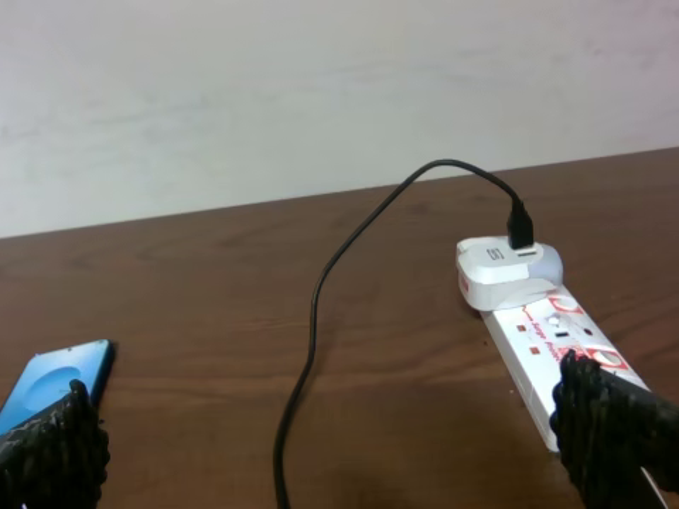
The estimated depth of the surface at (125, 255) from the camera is 21 in.
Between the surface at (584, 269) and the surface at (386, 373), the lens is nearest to the surface at (386, 373).
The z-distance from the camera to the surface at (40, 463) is 3 in.
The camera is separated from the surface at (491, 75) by 22 in.
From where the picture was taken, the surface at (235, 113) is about 23 in away.
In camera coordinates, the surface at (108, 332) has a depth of 16 in.
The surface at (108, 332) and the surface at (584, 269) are 17 in apart.
